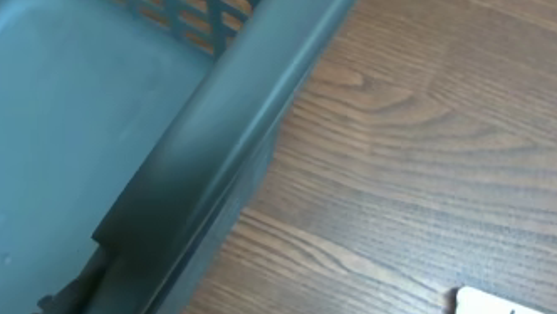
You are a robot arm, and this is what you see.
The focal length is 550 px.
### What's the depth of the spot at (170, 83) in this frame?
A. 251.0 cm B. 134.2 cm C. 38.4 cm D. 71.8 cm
C

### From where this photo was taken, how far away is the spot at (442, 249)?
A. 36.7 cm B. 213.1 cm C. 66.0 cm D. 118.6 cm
A

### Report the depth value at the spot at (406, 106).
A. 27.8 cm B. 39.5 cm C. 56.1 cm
B

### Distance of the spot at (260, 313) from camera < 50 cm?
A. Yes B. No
A

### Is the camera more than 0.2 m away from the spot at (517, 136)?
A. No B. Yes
B

